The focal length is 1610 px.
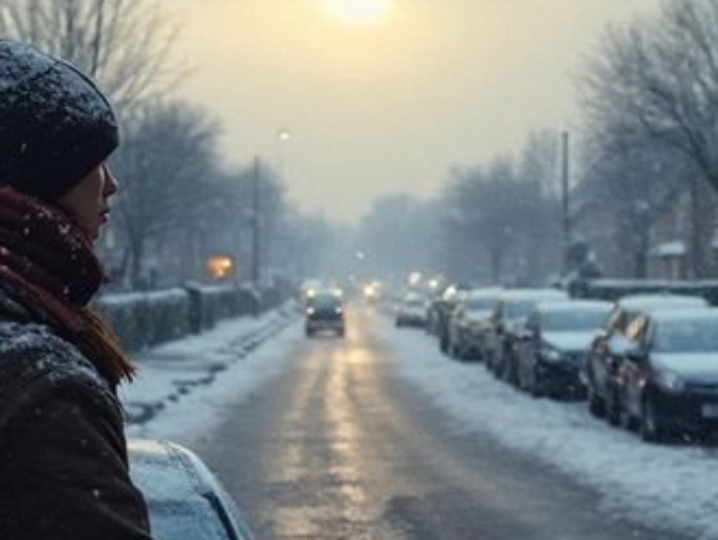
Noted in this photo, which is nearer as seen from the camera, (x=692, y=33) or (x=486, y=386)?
(x=486, y=386)

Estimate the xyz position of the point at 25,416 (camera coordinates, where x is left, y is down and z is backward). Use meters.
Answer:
(0.41, 0.18, -2.04)

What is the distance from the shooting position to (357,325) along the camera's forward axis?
73.6m

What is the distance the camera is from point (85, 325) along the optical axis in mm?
2257

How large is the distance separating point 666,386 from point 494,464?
315 centimetres

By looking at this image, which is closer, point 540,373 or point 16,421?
point 16,421

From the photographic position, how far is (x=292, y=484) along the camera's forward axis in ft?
49.5

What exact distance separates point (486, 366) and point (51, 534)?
34617 mm

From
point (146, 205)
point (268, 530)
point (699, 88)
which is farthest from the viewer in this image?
point (146, 205)

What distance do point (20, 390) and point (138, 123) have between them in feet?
160

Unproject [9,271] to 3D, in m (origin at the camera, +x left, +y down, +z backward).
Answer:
(0.47, 0.00, -2.20)

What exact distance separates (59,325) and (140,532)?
31 cm

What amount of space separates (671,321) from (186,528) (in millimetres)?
17005

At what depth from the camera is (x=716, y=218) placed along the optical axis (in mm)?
70105

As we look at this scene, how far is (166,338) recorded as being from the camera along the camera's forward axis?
43640mm

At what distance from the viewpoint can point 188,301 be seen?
162ft

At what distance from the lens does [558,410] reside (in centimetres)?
2450

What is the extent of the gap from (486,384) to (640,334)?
997cm

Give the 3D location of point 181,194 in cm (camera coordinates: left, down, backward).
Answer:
(649, -276, -5973)

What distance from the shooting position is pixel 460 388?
29724 mm

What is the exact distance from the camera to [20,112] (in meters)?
2.25

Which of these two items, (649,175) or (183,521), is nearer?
(183,521)

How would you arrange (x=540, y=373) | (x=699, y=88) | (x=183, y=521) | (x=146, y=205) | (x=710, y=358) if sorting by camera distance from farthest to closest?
1. (x=146, y=205)
2. (x=699, y=88)
3. (x=540, y=373)
4. (x=710, y=358)
5. (x=183, y=521)
